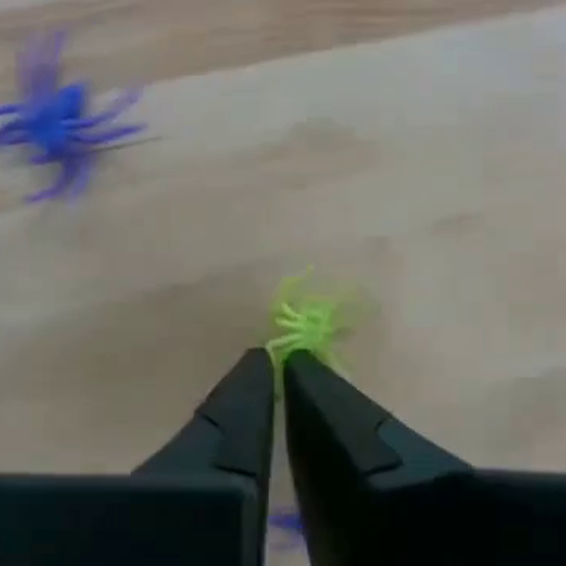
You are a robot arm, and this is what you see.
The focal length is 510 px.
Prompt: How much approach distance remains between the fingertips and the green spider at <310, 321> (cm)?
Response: Close to 0.9cm.

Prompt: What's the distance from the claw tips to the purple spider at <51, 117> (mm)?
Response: I estimate 72mm.

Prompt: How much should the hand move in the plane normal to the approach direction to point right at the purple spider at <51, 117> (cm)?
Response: You'd move 4.7cm left and 5.3cm up.

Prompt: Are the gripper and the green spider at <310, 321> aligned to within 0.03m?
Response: Yes.

